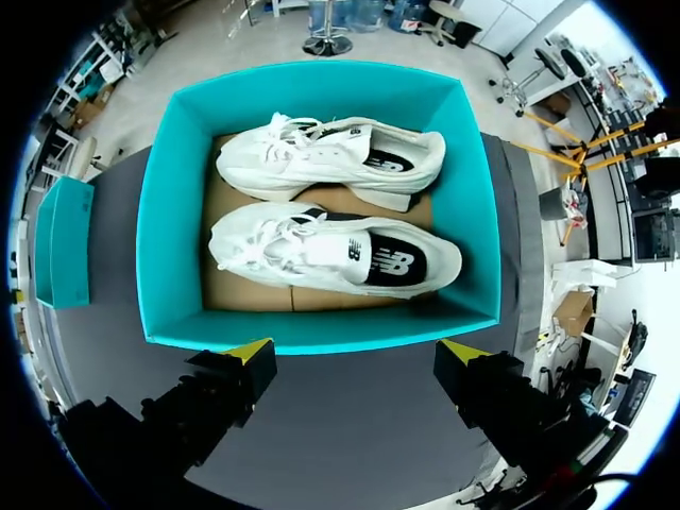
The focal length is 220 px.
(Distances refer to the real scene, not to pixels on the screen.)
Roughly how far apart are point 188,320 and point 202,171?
0.716ft

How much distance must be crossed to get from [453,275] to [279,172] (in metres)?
0.213

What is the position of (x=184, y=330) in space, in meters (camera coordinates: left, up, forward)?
(0.180, -0.073, 0.174)

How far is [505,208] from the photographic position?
35.3 cm

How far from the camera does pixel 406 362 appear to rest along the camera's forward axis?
1.057 feet

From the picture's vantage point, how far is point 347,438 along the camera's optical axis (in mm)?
308

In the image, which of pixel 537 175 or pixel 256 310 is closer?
pixel 256 310

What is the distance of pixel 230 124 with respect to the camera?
25.6 centimetres

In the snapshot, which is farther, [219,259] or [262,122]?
[262,122]

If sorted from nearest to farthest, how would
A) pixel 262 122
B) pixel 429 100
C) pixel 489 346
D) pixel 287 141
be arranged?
pixel 287 141 → pixel 429 100 → pixel 262 122 → pixel 489 346

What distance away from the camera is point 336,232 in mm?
215

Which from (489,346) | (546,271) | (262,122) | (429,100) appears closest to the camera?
(429,100)

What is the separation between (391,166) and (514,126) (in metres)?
1.915

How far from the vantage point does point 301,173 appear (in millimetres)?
226

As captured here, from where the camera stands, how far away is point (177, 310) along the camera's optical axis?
0.206 metres

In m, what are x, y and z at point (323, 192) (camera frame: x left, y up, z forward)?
(0.047, 0.097, 0.302)

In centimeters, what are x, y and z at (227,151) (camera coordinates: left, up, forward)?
(16.5, 14.1, 22.6)

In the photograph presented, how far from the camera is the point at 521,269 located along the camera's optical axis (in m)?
0.357

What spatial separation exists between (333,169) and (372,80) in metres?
0.131

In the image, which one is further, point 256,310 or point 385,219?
point 256,310

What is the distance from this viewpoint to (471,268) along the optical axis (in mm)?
232

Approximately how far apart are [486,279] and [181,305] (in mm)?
359

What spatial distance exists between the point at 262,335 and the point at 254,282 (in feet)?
0.397
